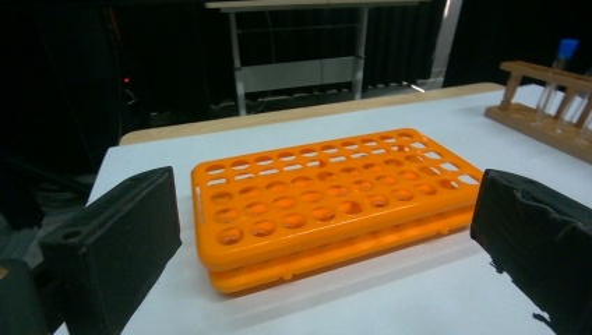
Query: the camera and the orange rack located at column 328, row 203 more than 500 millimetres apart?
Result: no
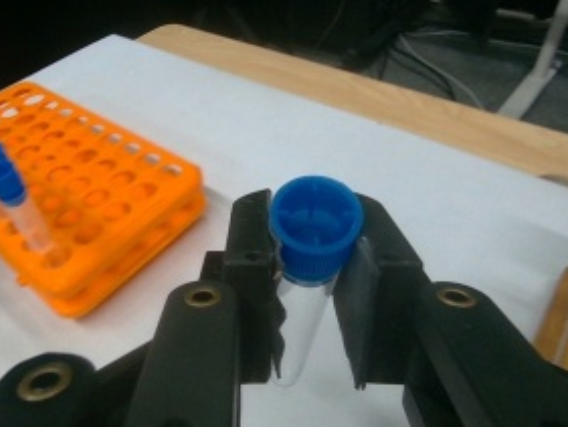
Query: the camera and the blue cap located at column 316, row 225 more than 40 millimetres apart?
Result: yes
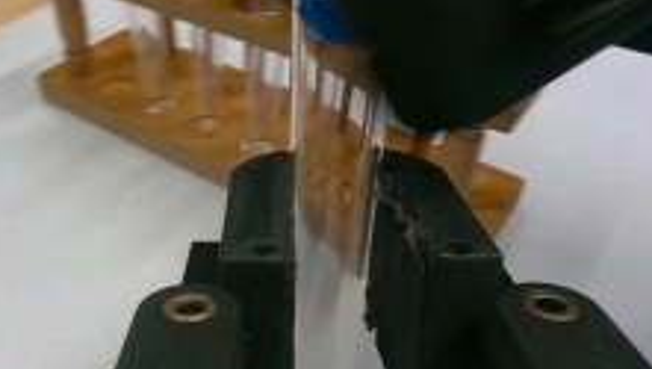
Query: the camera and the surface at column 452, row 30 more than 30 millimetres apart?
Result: yes
